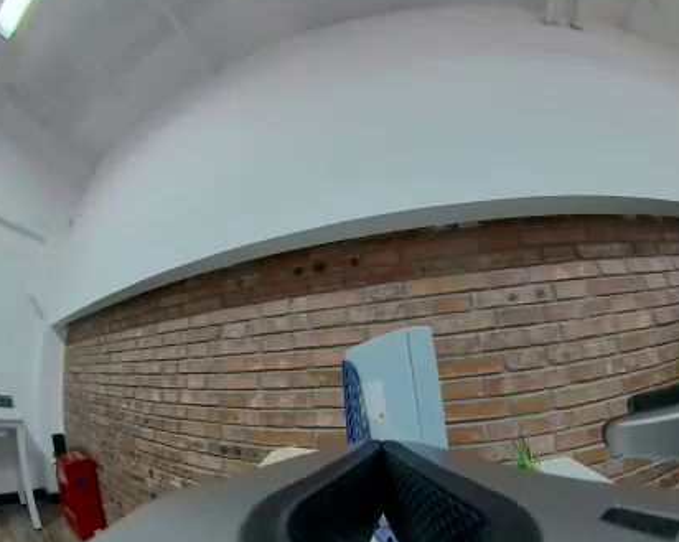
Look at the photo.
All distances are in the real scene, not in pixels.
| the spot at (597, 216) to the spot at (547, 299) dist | 37 cm |
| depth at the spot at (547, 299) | 53 cm |
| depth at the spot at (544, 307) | 53 cm |
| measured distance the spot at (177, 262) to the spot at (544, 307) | 121 cm |
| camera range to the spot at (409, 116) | 75 cm |
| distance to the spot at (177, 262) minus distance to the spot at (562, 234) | 31 cm |
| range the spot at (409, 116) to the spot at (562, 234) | 61 cm |
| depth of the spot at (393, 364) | 30 cm |
